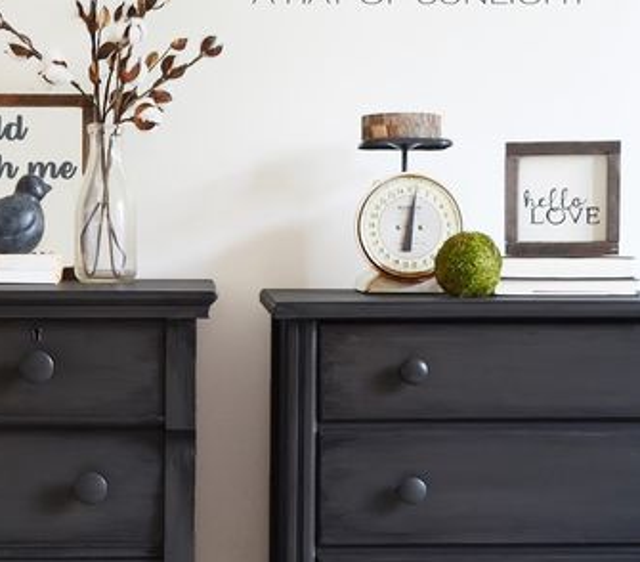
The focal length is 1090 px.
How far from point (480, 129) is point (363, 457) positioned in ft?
2.60

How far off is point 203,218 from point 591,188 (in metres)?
0.75

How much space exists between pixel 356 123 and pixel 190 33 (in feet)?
1.26

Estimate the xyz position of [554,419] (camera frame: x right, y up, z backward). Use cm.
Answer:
(39, -23, -186)

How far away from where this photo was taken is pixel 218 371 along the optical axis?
2.24 m

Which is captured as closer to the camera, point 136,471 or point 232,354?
point 136,471

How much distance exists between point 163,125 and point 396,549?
3.13 ft

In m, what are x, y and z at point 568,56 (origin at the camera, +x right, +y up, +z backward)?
(0.50, 0.46, -2.30)

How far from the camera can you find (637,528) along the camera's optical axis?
1.88 m

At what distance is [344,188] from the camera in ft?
7.40

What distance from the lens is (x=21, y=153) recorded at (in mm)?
2106

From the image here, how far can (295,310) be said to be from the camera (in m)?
1.77

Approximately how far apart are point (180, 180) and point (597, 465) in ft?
3.15

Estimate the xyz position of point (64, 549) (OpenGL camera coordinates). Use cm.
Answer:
(-42, -44, -177)

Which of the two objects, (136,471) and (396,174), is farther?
(396,174)

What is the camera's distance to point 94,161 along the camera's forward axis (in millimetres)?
1974

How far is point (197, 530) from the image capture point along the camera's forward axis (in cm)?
225

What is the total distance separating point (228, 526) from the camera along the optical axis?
7.36 ft

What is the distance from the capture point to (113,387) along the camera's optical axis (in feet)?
5.79

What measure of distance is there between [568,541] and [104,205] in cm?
99

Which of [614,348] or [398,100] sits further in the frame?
[398,100]
